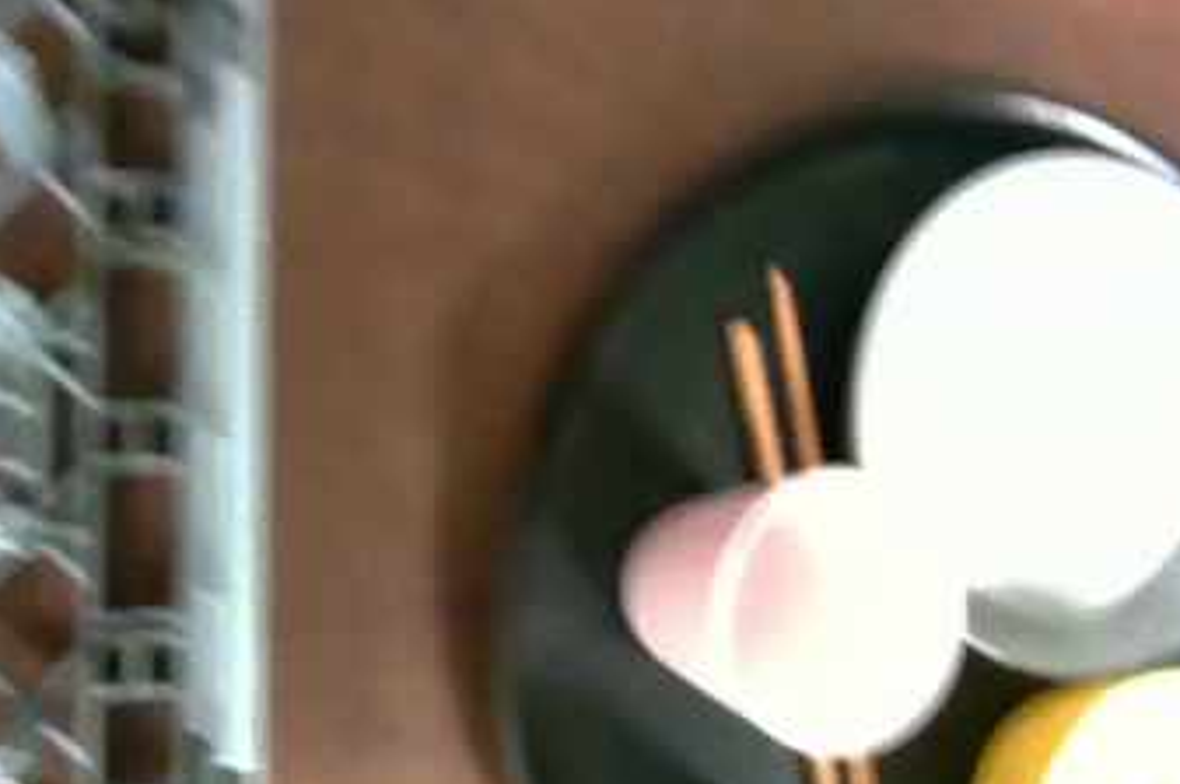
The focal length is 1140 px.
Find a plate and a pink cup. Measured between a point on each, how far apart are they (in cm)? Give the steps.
Plate: at (649, 775), depth ≈ 38.9 cm
Pink cup: at (789, 579), depth ≈ 31.1 cm
Offset across the image ≈ 7.6 cm
Depth offset = 38.9 - 31.1 = 7.8 cm
Distance = √(offset across the image² + depth offset²) = √(7.6² + 7.8²) = 10.9 cm
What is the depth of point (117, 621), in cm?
33.4
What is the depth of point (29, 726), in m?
0.335
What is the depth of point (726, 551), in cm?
30.1
